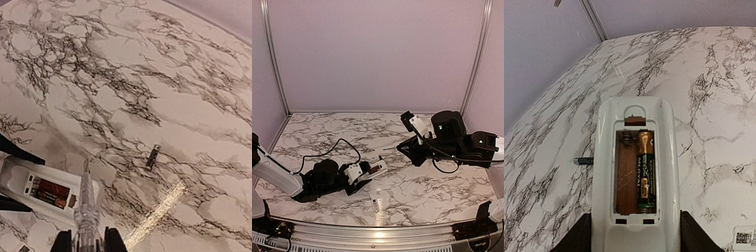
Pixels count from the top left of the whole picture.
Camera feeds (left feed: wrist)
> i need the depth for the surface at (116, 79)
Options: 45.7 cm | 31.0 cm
45.7 cm
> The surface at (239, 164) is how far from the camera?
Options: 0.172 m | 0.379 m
0.379 m
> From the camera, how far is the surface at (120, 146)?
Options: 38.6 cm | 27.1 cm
38.6 cm
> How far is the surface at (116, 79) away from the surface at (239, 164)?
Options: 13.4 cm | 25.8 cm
25.8 cm
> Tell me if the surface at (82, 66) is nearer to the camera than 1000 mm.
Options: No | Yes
Yes
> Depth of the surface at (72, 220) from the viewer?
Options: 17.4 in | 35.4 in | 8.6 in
8.6 in
